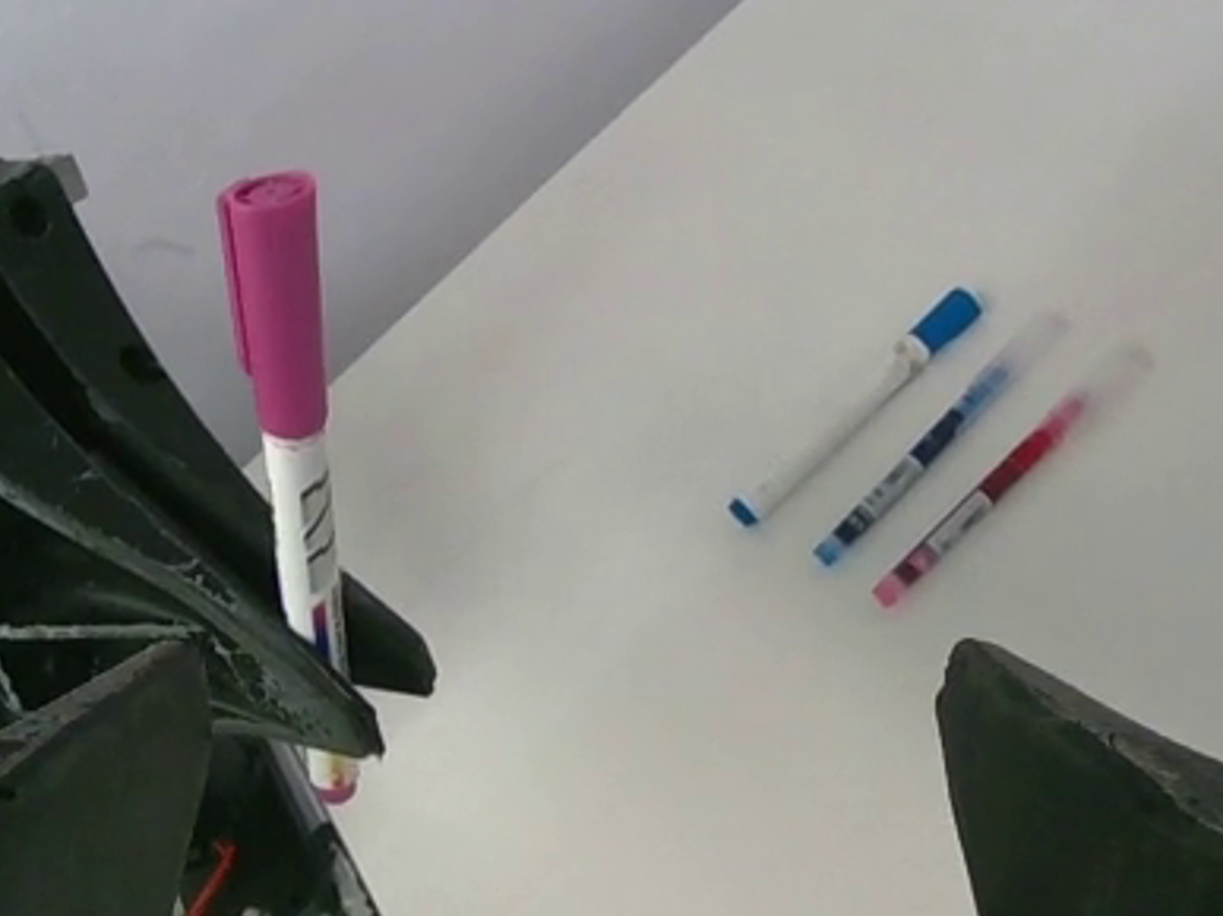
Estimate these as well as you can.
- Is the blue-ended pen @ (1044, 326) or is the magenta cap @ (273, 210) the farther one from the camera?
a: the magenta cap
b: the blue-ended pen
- b: the blue-ended pen
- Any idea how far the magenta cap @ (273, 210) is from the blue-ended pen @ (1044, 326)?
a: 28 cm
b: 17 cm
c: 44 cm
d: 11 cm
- c: 44 cm
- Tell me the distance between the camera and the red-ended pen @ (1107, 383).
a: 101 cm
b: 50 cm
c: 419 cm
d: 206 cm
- b: 50 cm
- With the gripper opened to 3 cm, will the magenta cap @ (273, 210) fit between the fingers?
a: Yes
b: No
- a: Yes
